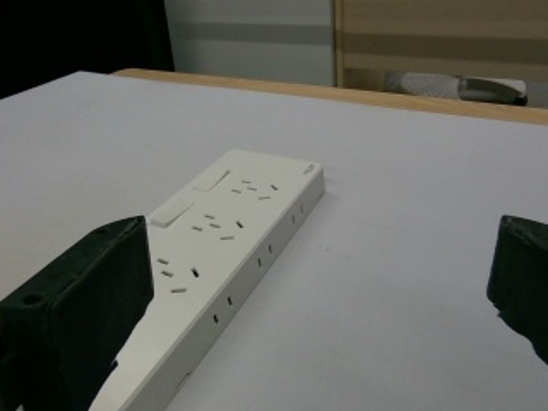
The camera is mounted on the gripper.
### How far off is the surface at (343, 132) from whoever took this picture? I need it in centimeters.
It's roughly 37.3 centimeters from the lens.

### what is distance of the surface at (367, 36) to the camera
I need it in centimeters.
Depth: 141.9 centimeters.

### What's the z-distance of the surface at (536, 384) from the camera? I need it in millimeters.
Looks like 156 millimeters.

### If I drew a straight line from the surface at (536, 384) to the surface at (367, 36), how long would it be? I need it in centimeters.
About 148.0 centimeters, straight-line.

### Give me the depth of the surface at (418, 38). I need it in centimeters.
Maybe 132.6 centimeters.

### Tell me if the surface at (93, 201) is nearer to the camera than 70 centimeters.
Yes

